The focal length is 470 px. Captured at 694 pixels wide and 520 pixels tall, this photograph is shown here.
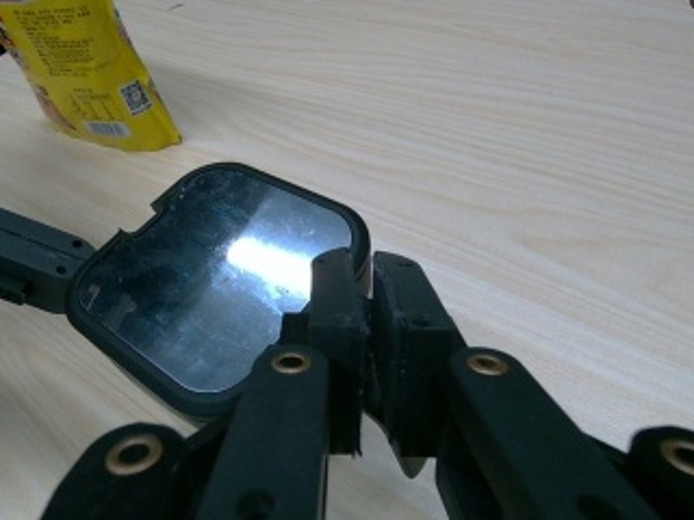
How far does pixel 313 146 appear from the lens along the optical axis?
0.298 meters

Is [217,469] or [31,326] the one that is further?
[31,326]

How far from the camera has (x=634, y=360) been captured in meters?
0.195

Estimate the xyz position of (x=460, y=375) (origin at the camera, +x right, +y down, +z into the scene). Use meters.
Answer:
(0.016, 0.017, 0.069)

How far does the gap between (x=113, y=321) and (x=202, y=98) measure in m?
0.283

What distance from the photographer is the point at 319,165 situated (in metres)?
0.286

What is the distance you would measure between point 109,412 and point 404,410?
0.173 m

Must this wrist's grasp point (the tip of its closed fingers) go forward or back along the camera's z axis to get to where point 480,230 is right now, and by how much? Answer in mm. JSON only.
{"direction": "forward", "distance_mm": 131}

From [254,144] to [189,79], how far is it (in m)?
0.109

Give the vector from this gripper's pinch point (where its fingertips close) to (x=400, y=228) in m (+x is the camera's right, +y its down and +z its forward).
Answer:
(0.025, -0.023, 0.137)

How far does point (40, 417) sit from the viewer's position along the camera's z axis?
20.2 cm

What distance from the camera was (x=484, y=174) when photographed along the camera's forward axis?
26.8cm

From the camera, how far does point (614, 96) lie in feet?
0.979

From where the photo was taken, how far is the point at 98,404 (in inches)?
8.01

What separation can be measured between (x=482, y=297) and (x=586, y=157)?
0.114m

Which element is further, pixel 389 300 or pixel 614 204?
pixel 614 204

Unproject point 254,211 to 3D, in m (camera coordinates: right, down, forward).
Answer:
(-0.026, -0.014, 0.131)

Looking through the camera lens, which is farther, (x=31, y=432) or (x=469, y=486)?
(x=31, y=432)

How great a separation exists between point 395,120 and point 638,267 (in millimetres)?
162

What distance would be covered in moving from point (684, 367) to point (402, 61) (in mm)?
261

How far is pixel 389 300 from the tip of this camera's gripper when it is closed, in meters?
0.026

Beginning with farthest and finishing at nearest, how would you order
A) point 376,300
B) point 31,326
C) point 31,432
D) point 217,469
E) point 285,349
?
1. point 31,326
2. point 31,432
3. point 376,300
4. point 285,349
5. point 217,469

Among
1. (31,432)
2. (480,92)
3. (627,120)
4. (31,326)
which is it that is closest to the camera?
(31,432)

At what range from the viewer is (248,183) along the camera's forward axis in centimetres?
14.2

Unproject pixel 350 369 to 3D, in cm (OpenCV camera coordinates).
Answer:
(0.0, 1.7, 7.5)

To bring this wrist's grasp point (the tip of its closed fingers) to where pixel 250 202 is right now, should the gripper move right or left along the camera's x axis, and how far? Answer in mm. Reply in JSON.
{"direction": "left", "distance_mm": 30}

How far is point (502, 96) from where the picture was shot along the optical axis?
310 millimetres
